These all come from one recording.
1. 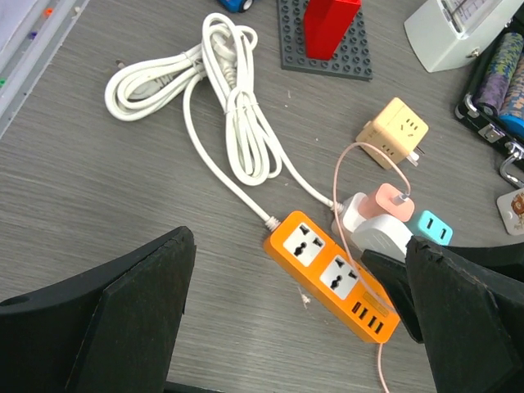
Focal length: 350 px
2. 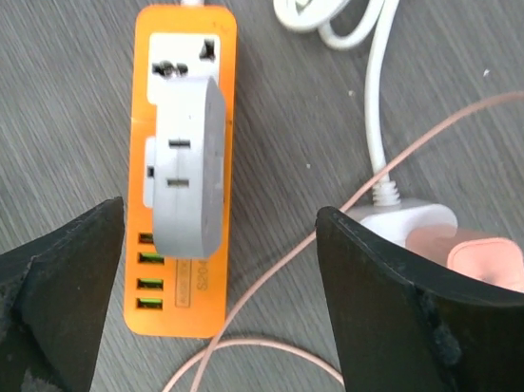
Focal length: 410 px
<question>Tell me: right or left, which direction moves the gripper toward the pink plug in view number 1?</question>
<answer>right</answer>
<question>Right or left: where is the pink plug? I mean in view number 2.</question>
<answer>right</answer>
